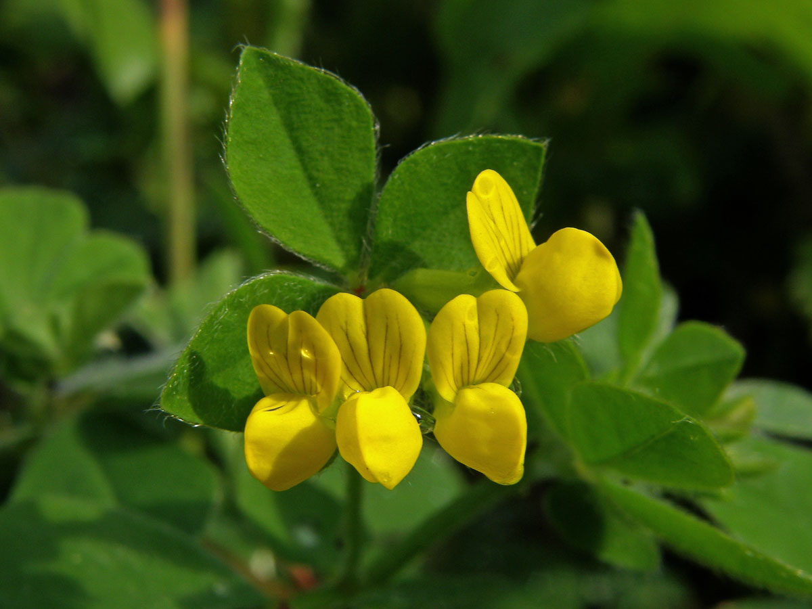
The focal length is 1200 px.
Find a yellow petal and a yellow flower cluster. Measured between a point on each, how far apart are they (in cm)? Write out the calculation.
Yellow petal: at (497, 227), depth ≈ 7.1 cm
Yellow flower cluster: at (391, 348), depth ≈ 6.9 cm
Gap across the image ≈ 0.9 cm
Depth gap = 7.1 − 6.9 = 0.2 cm
Distance = √(gap across the image² + depth gap²) = √(0.9² + 0.2²) = 0.9 cm
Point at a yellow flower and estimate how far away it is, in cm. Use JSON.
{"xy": [377, 381], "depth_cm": 7.1}
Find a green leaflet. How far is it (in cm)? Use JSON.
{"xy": [302, 157], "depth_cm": 7.6}
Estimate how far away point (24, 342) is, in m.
0.099
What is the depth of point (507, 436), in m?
0.067
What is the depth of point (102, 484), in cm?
10.2
